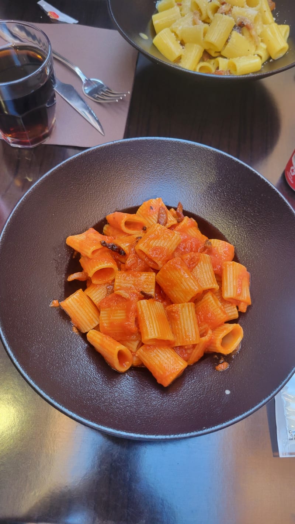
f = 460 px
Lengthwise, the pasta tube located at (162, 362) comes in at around 4 centimetres.
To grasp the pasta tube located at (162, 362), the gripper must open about 3 centimetres.
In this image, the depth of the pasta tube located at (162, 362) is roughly 37 centimetres.
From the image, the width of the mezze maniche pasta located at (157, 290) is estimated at 17 centimetres.
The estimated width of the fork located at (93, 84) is 2 centimetres.
